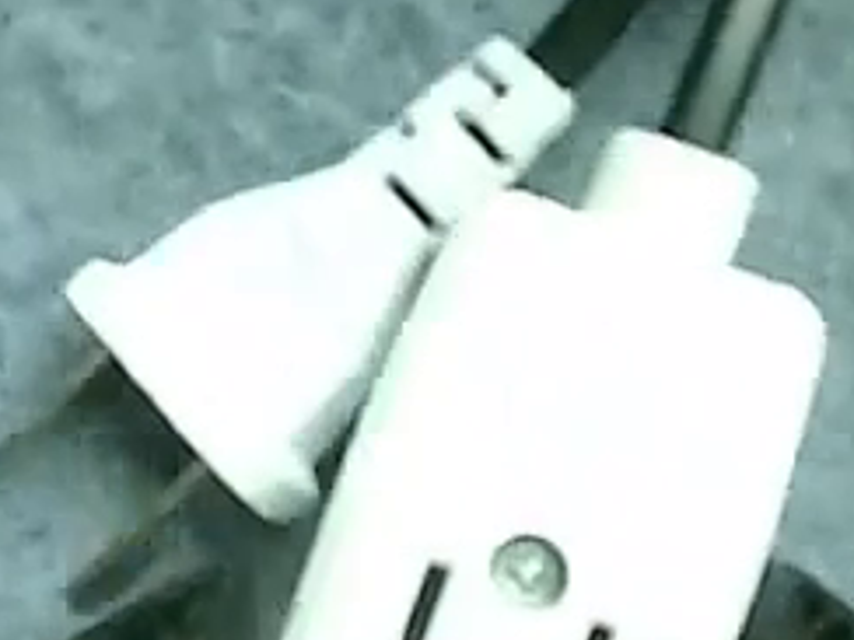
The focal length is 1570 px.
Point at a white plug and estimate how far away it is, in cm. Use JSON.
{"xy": [551, 515], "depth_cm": 10.5}
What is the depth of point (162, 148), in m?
0.129
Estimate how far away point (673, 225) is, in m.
0.108
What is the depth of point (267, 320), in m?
0.117
